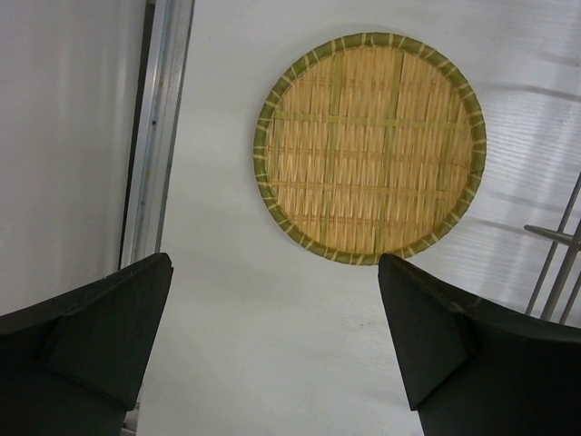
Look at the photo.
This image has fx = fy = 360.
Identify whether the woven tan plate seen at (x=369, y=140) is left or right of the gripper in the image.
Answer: Right.
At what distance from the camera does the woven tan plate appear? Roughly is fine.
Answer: Around 11 inches.
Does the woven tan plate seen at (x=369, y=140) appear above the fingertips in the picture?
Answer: Yes.
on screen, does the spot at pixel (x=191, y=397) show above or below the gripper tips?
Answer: Below.
